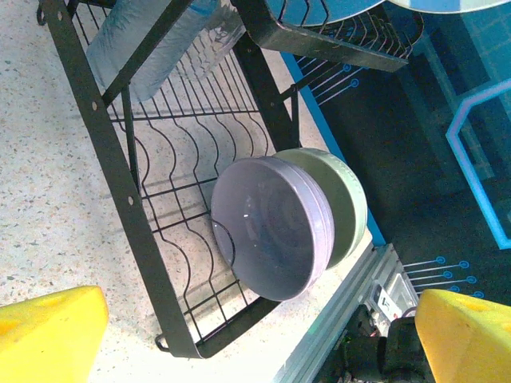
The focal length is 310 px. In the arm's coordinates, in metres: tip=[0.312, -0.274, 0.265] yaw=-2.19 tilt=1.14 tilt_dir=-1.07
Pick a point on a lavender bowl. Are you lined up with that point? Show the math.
Lavender bowl: pixel (267, 227)
Going straight down, the gripper lands at: (56, 333)
Offset right in the picture ≈ 0.182 m
Offset up in the picture ≈ 0.125 m
Picture right, in the arm's axes = (cos(yaw), sin(yaw)) = (cos(-2.19), sin(-2.19)) = (-0.580, -0.814)
Picture up, in the arm's axes = (-sin(yaw), cos(yaw)) = (0.814, -0.580)
Move = offset right * picture right + offset up * picture up = 0.182 * (-0.580, -0.814) + 0.125 * (0.814, -0.580) = (-0.004, -0.221) m
Target = tip + move = (0.312, -0.274) + (-0.004, -0.221) = (0.308, -0.495) m
Distance to move = sqrt((-0.004)^2 + (-0.221)^2) = 0.221 m
Lined up (within 0.02 m)? 0.221 >= 0.02, so no
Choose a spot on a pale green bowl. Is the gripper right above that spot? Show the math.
Pale green bowl: pixel (347, 199)
Going straight down, the gripper lands at: (56, 333)
Offset right in the picture ≈ 0.203 m
Offset up in the picture ≈ 0.134 m
Picture right, in the arm's axes = (cos(yaw), sin(yaw)) = (cos(-2.19), sin(-2.19)) = (-0.580, -0.814)
Picture up, in the arm's axes = (-sin(yaw), cos(yaw)) = (0.814, -0.580)
Move = offset right * picture right + offset up * picture up = 0.203 * (-0.580, -0.814) + 0.134 * (0.814, -0.580) = (-0.009, -0.243) m
Target = tip + move = (0.312, -0.274) + (-0.009, -0.243) = (0.303, -0.517) m
Distance to move = sqrt((-0.009)^2 + (-0.243)^2) = 0.243 m
Lined up (within 0.02 m)? 0.243 >= 0.02, so no
